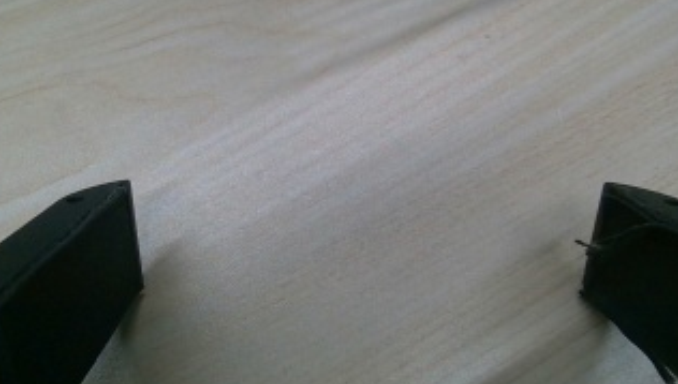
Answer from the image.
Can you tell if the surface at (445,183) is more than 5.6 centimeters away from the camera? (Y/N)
Y
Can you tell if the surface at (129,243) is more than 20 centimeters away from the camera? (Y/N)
N
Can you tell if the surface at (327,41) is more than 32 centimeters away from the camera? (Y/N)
N
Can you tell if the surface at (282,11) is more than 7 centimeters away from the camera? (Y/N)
Y
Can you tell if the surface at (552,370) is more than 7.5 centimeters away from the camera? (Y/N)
Y
